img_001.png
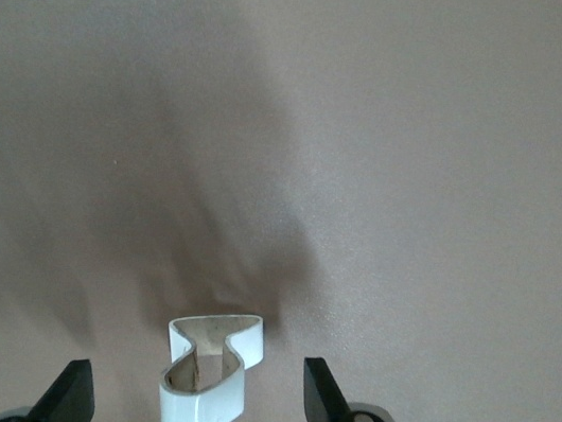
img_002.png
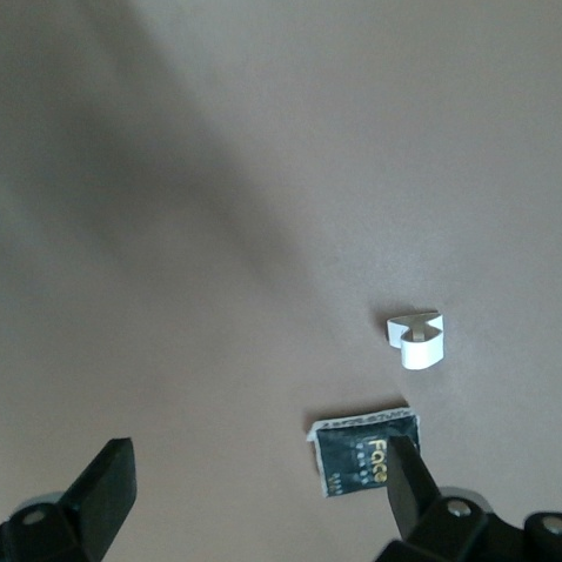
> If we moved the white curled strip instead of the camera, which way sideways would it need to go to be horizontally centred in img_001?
right
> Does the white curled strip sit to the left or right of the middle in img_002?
right
